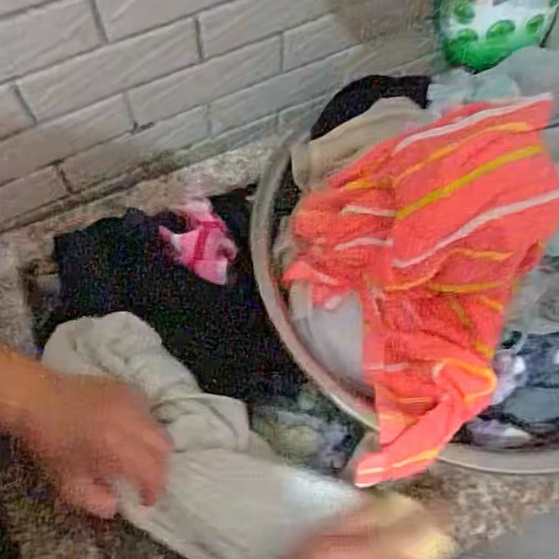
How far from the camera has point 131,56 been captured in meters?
0.448

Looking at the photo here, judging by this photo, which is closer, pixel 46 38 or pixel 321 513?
pixel 46 38

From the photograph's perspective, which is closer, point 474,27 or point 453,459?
point 453,459

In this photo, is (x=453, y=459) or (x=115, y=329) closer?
(x=453, y=459)

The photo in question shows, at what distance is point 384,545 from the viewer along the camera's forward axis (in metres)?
0.420

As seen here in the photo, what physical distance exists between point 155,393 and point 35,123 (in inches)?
9.45

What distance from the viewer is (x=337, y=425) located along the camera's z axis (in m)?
0.504

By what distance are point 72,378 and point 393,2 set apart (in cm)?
43.5

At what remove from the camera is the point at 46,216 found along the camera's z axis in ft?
1.776

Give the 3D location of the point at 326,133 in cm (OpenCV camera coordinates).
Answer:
(4.1, -13.2, 52.2)

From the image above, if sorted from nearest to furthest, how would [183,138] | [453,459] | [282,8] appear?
[453,459] → [282,8] → [183,138]

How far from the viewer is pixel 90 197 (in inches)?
21.78

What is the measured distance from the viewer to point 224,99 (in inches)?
21.35

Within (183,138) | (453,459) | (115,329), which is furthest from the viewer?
(183,138)

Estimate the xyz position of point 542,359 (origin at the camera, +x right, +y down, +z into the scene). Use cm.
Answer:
(21.9, 6.8, 49.2)

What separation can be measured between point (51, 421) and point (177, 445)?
0.095 m

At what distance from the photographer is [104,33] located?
1.366 feet

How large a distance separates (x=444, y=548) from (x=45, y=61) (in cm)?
46.5

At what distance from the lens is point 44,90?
16.98 inches

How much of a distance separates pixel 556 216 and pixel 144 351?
0.305m

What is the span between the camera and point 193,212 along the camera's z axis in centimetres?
51.7

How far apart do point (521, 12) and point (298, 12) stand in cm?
22.3

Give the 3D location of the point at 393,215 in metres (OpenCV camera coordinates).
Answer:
(0.079, -0.045, 0.406)
